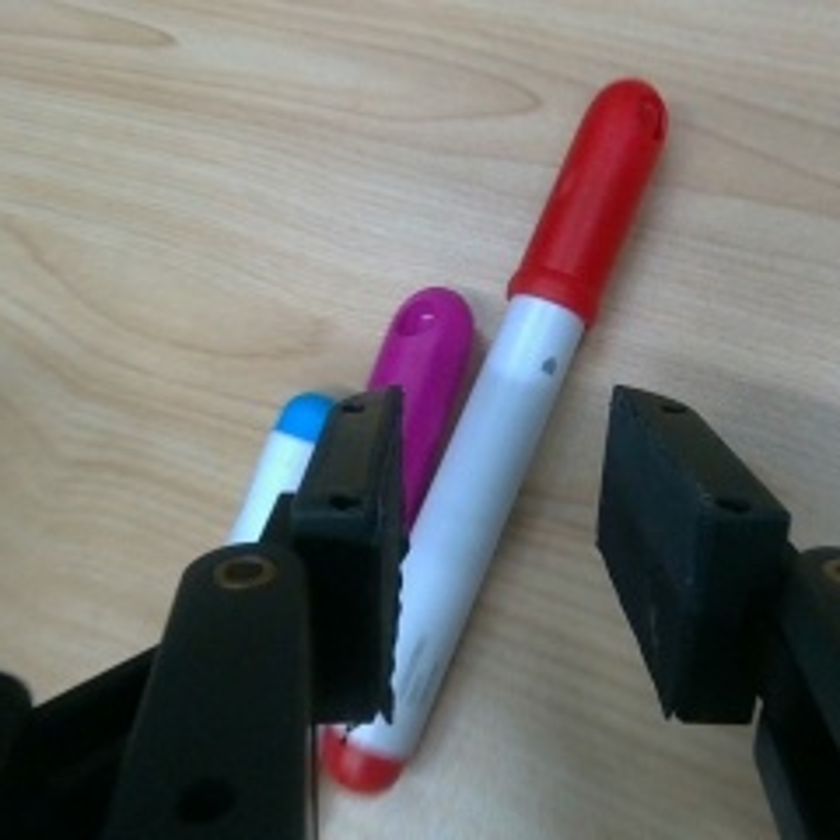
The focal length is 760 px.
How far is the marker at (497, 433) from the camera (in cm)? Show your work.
Real span ~ 13.4 cm
Edges: (350, 785), (643, 84)
Span in pixels = sqrt((643 - 350)**2 + (785 - 84)**2) = 760 px
Depth = focal length * real span / span in pixels = 760 * 13.4 / 760 = 13.4 cm
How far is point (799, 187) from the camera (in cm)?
14.1
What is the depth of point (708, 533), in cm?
7.2
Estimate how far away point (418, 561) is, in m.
0.131
